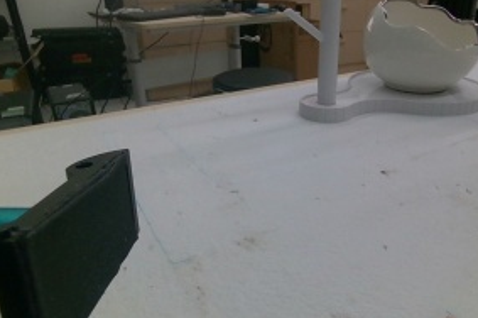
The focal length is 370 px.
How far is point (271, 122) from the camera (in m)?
0.383
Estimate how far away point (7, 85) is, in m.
2.055
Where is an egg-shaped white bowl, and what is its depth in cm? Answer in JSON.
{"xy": [424, 44], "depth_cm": 38.6}
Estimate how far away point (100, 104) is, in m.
2.525
